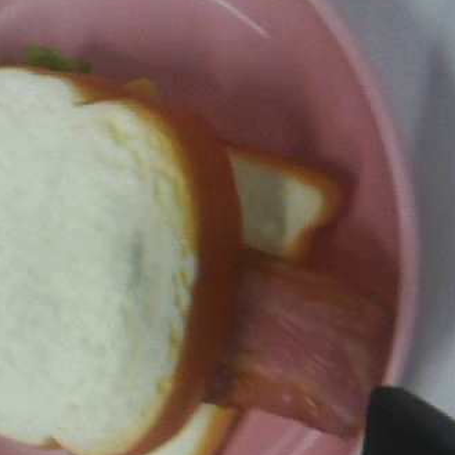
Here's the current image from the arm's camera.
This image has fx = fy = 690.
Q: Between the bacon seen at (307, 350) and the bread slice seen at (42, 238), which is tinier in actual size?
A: the bacon
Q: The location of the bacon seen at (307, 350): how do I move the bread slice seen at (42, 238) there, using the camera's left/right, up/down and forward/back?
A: 6.7 centimetres to the right, 2.8 centimetres down, 0.0 centimetres back
